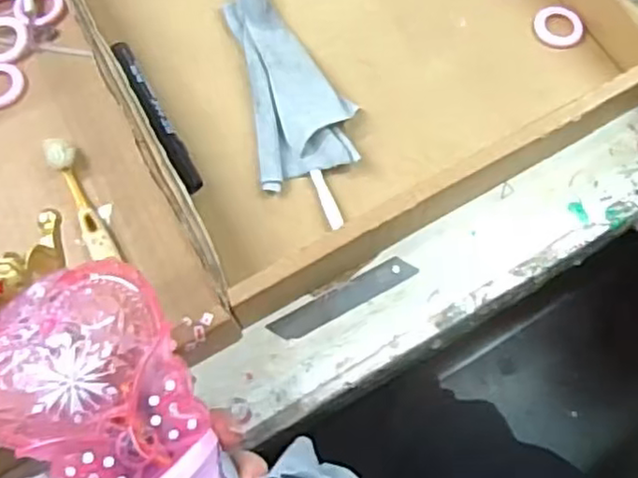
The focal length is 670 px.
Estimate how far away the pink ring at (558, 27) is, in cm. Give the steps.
Edges: (532, 27), (584, 27)
Actual size: about 4.1 cm
Size in pixels = 584 - 532 = 52 px
Depth = focal length * actual size / size in pixels = 670 * 4.1 / 52 = 52.8 cm
